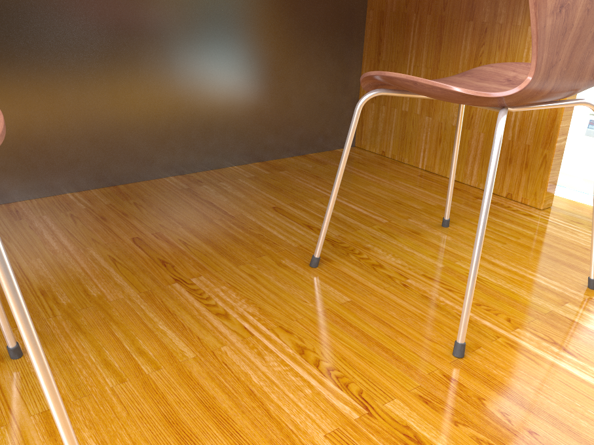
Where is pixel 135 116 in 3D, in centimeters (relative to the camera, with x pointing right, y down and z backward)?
(-43, -28, -154)

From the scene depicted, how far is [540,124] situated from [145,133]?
3.41 ft

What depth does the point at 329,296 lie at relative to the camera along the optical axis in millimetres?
1065

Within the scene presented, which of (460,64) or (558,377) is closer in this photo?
(558,377)

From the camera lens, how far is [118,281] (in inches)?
42.3

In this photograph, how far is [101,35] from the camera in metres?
1.41

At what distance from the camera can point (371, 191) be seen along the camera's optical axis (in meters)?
1.62

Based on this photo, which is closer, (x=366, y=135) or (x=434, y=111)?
(x=434, y=111)

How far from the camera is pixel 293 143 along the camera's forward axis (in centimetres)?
189

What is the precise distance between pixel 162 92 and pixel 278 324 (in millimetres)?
856

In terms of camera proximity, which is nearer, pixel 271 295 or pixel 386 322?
pixel 386 322

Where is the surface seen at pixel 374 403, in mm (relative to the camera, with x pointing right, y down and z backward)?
(106, 247, -798)

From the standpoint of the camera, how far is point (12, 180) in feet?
4.59

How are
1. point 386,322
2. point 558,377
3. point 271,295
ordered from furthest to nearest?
point 271,295 → point 386,322 → point 558,377

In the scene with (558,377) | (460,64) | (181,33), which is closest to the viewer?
(558,377)

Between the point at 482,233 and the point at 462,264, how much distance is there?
1.20 ft

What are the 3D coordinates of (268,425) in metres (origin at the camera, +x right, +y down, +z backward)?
(-0.04, 0.26, -0.75)

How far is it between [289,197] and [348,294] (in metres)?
0.53

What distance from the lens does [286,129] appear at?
6.09 ft

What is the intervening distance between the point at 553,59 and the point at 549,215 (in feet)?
2.44

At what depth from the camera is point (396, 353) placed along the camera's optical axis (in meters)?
0.91

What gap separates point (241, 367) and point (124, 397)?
0.56ft

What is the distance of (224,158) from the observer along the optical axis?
1751 millimetres
